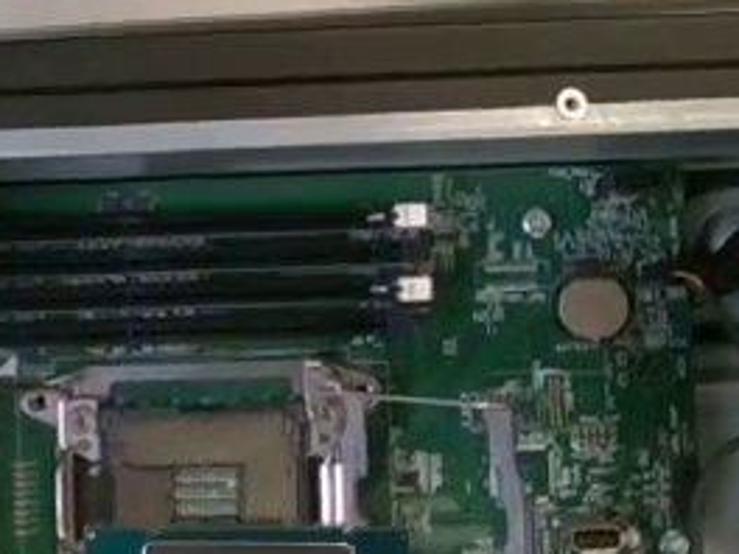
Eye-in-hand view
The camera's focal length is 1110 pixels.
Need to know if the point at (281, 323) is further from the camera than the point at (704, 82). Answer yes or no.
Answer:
Yes.
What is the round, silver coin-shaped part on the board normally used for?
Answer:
It is a battery that keeps the clock and settings powered when the computer is off.
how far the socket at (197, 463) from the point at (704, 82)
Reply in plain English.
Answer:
I'd say 185 millimetres.
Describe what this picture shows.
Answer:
It shows the inside of a computer, with a green motherboard holding memory slots, an open processor socket and a coin cell, and a processor partly in view at the bottom edge.
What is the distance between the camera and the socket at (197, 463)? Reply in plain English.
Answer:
About 313 millimetres.
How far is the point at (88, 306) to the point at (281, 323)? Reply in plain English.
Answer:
Roughly 56 millimetres.
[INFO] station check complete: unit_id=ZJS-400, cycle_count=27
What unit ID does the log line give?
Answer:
ZJS-400
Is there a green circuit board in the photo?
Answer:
Yes, there is.
